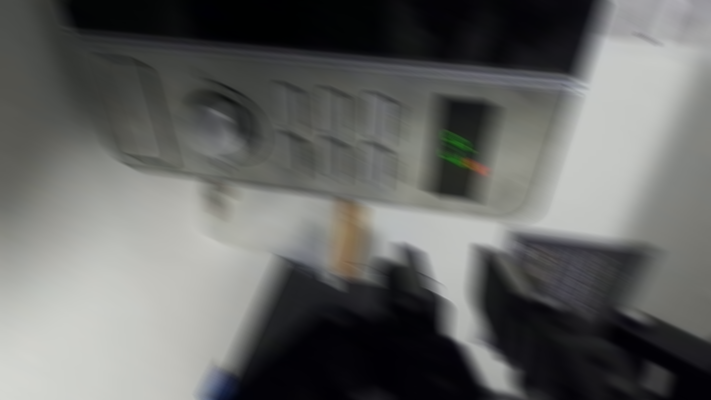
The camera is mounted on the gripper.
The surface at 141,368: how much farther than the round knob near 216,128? 154 millimeters
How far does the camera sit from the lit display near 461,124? 236 millimeters
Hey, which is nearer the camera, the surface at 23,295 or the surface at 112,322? the surface at 23,295
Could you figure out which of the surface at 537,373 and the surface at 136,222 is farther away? the surface at 136,222
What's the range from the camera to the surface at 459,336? 1051 millimeters
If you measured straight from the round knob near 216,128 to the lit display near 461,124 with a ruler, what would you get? 116 millimeters
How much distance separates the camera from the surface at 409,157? 255 millimeters
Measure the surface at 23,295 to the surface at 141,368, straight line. 152 millimeters
